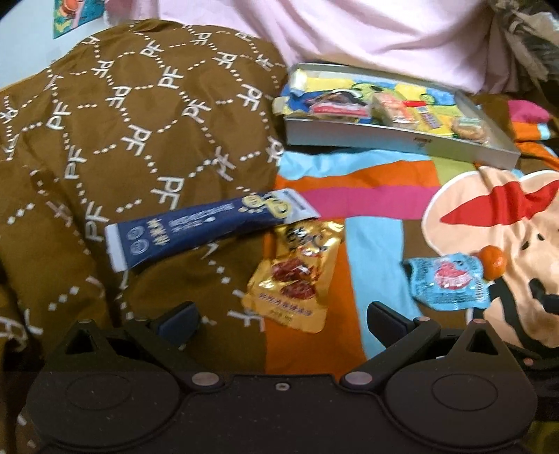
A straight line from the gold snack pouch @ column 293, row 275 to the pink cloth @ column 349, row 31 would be 475 millimeters long.
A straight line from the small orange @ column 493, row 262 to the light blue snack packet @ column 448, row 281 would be 64 millimeters long.
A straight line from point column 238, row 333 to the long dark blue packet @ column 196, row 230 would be 76 millimeters long.
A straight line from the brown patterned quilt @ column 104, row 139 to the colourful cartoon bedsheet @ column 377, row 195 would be 284 millimeters long.
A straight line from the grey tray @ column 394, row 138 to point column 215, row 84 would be 220 millimeters long.
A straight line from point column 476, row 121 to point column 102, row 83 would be 480 millimeters long.
